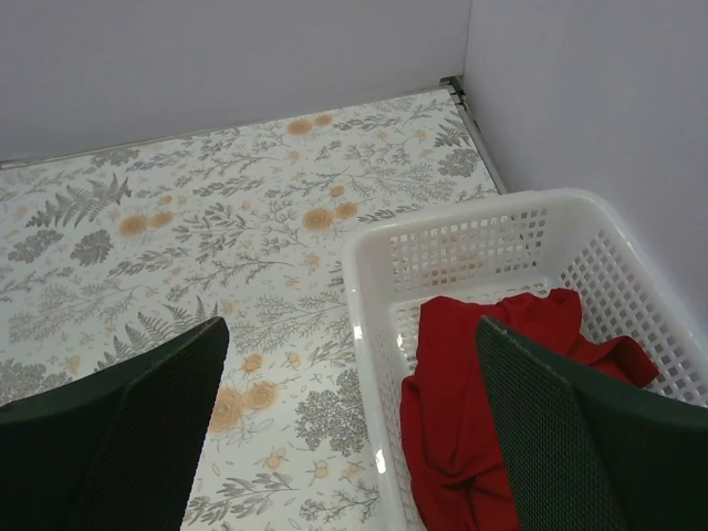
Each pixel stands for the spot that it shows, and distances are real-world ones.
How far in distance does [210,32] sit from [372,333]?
0.518 meters

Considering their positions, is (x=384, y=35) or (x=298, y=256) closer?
(x=298, y=256)

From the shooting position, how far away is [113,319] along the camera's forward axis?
0.519m

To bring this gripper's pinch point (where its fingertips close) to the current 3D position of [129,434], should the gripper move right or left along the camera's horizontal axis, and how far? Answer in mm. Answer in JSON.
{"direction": "left", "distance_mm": 43}

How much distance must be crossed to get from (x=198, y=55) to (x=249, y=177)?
7.97 inches

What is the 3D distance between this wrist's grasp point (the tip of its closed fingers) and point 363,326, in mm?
224

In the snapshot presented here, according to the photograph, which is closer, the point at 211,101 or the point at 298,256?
the point at 298,256

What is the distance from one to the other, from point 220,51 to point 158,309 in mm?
398

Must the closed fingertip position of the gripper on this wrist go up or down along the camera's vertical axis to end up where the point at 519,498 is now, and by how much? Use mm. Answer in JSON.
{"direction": "down", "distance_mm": 39}

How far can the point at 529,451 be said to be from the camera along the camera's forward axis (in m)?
0.104

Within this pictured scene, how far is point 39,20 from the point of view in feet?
1.903

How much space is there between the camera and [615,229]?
390 mm

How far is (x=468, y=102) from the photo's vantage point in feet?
2.383

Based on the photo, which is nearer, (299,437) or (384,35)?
(299,437)

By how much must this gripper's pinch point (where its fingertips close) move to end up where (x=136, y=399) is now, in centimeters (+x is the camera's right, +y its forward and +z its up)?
(-4.3, -6.1, -0.7)

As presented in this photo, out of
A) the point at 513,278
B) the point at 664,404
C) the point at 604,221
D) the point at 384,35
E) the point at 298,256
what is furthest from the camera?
the point at 384,35

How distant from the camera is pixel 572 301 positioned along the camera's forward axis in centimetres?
40.8

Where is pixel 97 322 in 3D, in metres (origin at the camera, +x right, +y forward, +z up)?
(-0.308, 0.518, -0.063)

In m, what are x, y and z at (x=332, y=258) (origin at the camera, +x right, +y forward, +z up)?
(-0.027, 0.542, 0.015)

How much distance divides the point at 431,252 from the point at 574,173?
17.8 centimetres

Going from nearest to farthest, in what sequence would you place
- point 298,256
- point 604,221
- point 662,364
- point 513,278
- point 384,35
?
1. point 662,364
2. point 604,221
3. point 513,278
4. point 298,256
5. point 384,35

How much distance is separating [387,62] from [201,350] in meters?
0.689

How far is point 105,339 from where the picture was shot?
1.654 ft

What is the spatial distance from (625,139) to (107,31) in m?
0.663

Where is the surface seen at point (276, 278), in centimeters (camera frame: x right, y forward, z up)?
(-9.6, 53.2, -0.9)

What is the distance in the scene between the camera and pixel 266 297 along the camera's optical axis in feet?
1.700

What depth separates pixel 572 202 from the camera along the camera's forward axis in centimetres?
42.7
